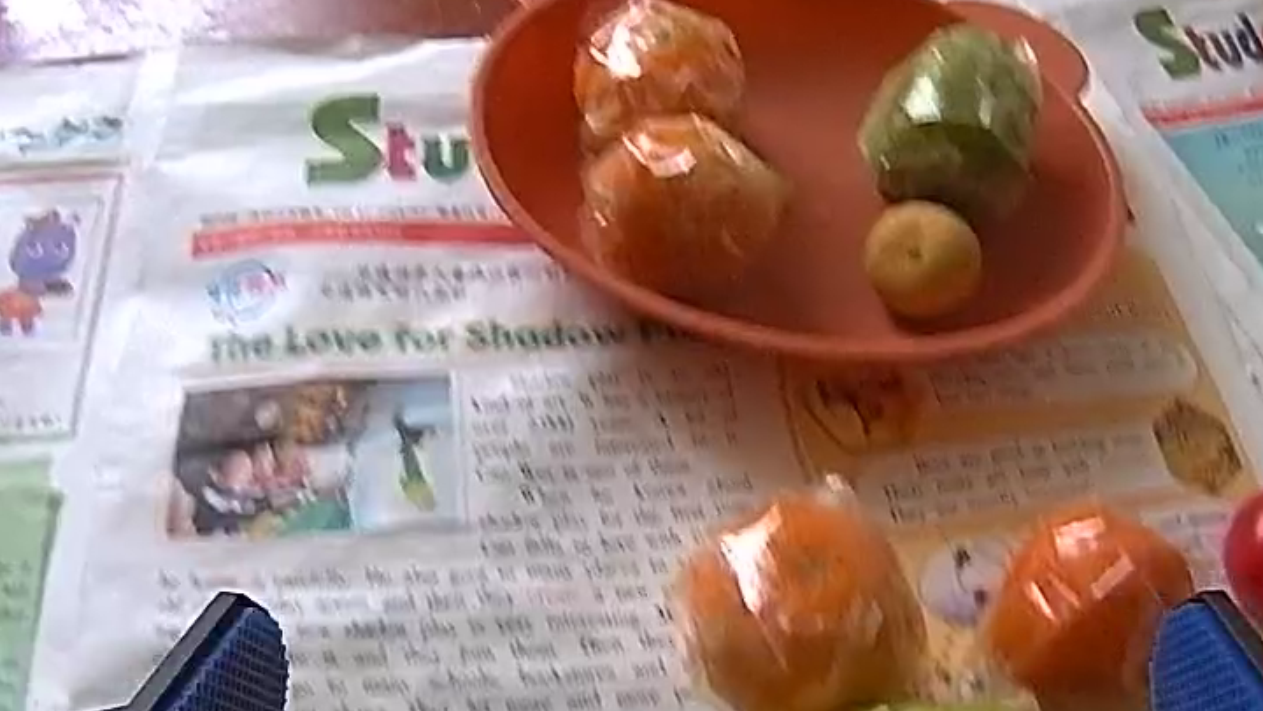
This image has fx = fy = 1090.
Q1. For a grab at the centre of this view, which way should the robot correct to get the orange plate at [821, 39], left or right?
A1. Right.

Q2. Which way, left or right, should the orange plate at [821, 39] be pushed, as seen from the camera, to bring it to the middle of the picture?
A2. Left.

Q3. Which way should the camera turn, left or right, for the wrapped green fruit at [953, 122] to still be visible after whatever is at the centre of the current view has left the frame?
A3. Right.

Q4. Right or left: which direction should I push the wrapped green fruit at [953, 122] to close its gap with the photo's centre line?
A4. Left.

